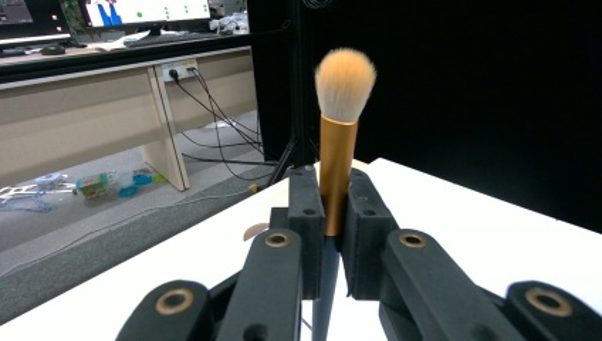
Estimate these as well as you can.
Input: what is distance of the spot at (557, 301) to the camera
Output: Looks like 5.4cm.
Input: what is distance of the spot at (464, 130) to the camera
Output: Looks like 76.4cm.
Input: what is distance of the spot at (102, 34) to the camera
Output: Looks like 110.3cm.
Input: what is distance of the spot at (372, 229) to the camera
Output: Looks like 7.9cm.
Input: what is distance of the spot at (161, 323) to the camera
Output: Looks like 5.0cm.
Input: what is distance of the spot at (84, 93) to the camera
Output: Looks like 104.5cm.
